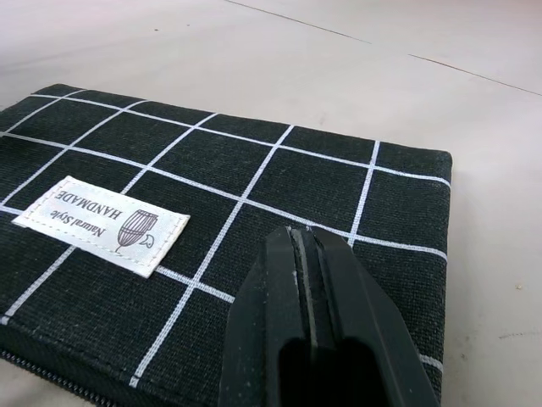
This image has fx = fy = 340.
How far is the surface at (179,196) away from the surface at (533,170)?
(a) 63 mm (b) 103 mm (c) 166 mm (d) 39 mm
c
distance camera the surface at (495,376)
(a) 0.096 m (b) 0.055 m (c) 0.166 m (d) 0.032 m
a
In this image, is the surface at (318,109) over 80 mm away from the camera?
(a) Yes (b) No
a
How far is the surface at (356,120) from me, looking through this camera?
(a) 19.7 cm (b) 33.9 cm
a
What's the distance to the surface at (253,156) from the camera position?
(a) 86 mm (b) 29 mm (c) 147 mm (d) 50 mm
c
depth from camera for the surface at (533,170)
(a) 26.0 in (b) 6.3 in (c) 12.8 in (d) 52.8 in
b
